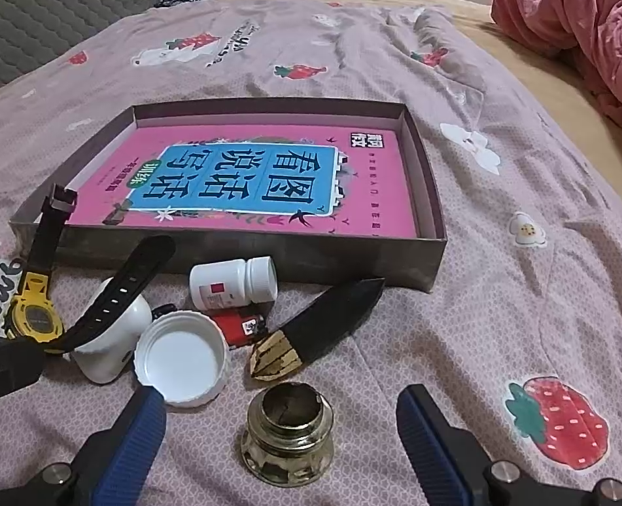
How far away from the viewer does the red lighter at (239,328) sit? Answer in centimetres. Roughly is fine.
About 22 centimetres
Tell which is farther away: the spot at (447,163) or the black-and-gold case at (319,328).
The spot at (447,163)
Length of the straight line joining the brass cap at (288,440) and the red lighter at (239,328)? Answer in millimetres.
About 83 millimetres
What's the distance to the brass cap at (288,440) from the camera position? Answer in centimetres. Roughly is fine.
About 15 centimetres
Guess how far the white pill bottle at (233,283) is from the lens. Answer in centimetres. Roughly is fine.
About 22 centimetres
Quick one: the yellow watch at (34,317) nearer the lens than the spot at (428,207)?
Yes
